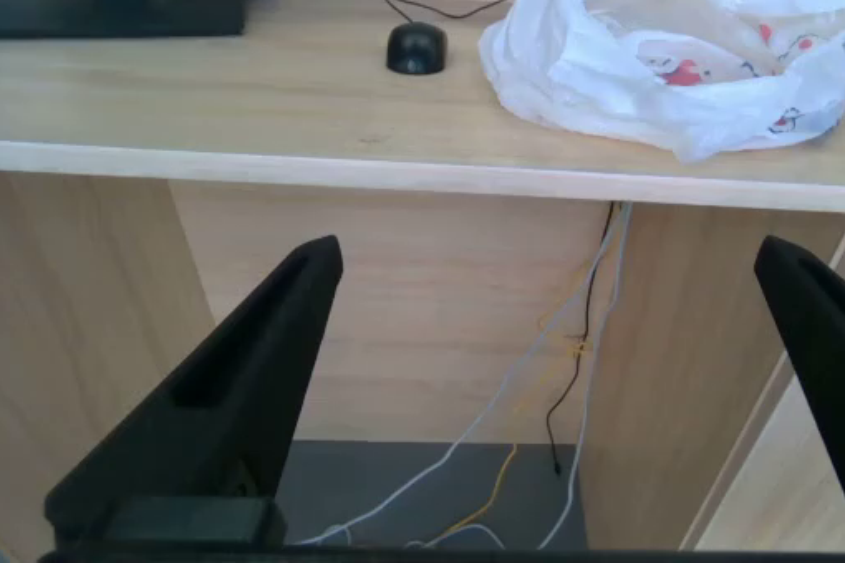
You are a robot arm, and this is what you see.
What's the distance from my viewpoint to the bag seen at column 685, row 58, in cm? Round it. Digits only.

44

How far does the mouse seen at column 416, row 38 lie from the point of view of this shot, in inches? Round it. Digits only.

17

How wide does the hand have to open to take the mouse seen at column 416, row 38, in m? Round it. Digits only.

0.05

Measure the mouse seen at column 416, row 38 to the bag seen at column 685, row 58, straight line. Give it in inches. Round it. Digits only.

9

